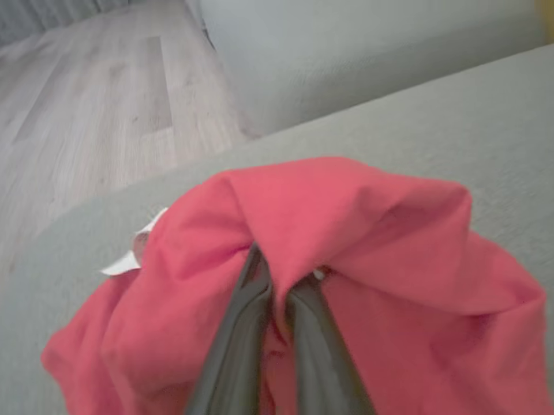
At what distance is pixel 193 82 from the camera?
51.43 inches

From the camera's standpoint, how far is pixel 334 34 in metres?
0.500

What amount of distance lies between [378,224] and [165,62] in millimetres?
1753

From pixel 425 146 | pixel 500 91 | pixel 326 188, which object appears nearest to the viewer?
pixel 326 188

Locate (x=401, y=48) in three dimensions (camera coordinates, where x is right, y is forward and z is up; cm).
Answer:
(21.1, 48.3, 27.1)

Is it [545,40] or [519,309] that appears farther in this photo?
[545,40]

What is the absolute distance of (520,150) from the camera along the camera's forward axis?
0.713ft

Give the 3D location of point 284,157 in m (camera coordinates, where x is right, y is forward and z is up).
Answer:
(0.008, 0.275, 0.048)

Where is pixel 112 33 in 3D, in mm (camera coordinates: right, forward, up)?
(-1234, 2117, 1311)

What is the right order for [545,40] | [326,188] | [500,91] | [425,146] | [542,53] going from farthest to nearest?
[545,40] → [542,53] → [500,91] → [425,146] → [326,188]

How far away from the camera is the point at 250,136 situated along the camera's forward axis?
0.950m

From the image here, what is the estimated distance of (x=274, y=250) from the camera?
8.2 cm

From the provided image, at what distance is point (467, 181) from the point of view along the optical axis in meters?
0.205

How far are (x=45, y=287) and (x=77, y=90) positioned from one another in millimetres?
1672

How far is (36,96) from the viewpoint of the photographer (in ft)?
5.061

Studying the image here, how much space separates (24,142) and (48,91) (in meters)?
0.535

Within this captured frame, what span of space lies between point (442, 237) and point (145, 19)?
2.830 m

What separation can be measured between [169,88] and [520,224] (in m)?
1.415

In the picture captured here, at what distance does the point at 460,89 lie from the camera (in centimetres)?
29.8

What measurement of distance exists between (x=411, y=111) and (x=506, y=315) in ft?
0.771

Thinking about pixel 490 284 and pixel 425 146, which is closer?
pixel 490 284

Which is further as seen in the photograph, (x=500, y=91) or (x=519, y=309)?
(x=500, y=91)

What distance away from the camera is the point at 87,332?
0.458 ft
